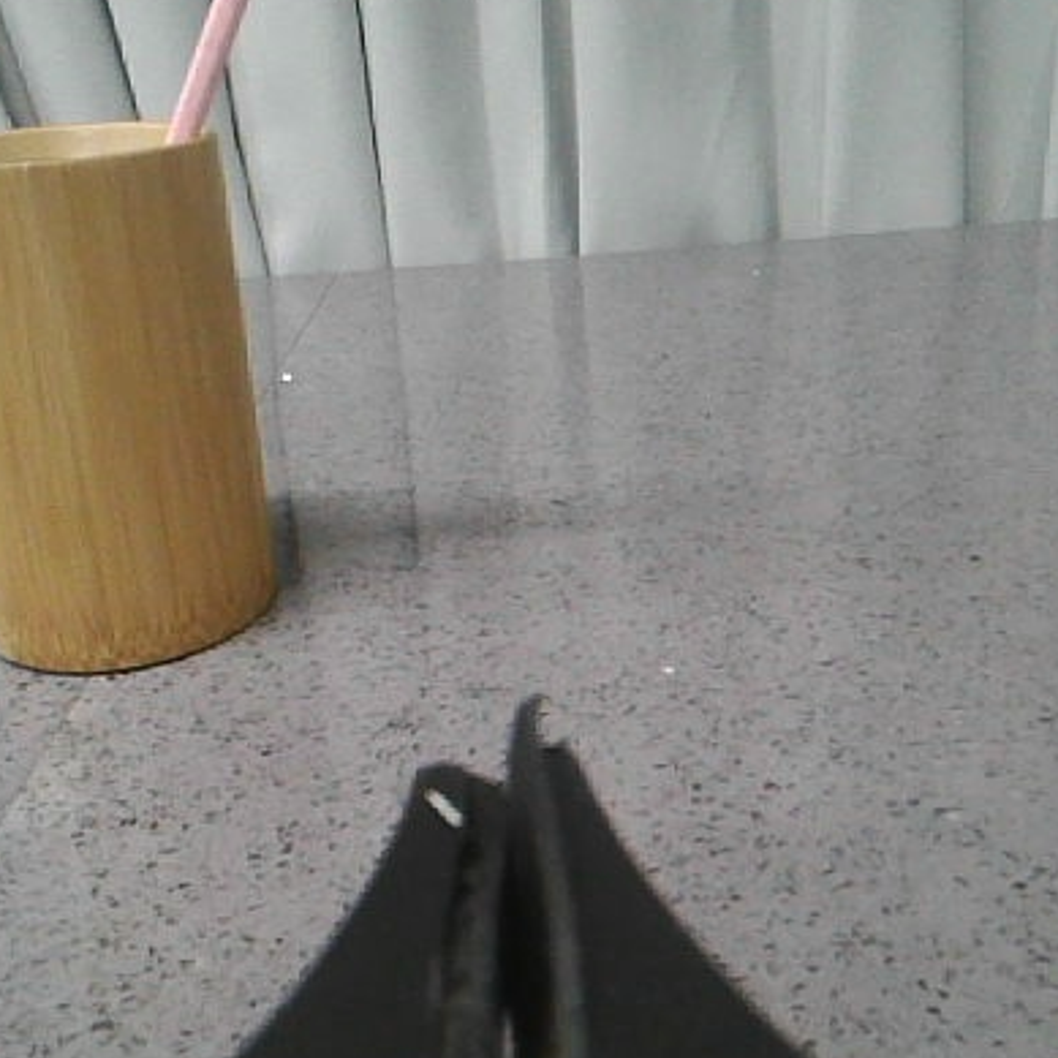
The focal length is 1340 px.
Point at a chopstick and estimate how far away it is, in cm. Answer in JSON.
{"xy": [235, 1], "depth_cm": 32.2}
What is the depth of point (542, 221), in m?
0.762
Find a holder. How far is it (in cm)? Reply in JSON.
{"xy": [96, 393], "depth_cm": 32.2}
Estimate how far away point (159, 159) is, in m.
0.315
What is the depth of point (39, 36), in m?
0.722
